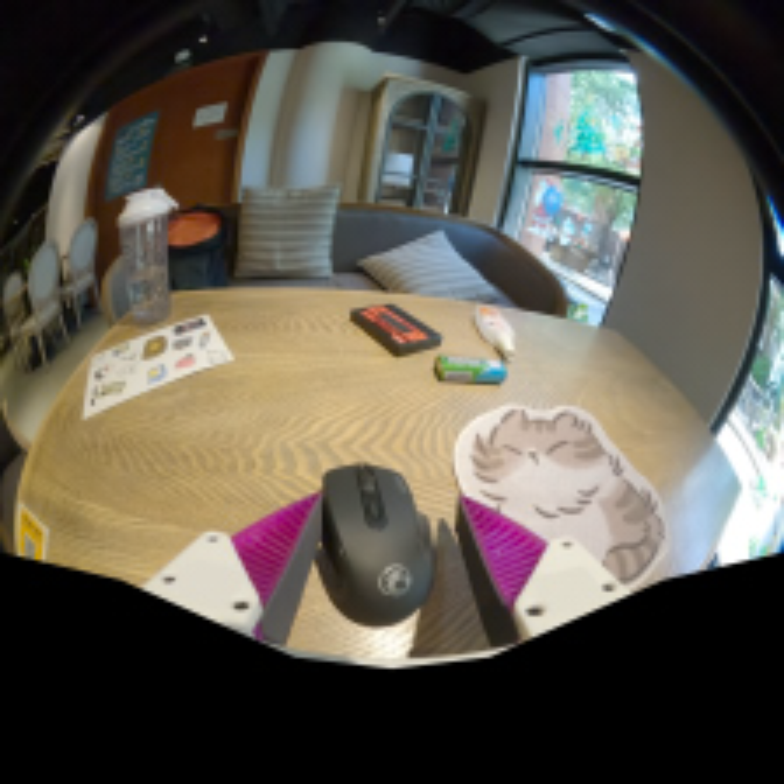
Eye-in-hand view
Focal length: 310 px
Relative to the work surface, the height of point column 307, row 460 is 0.0 centimetres.
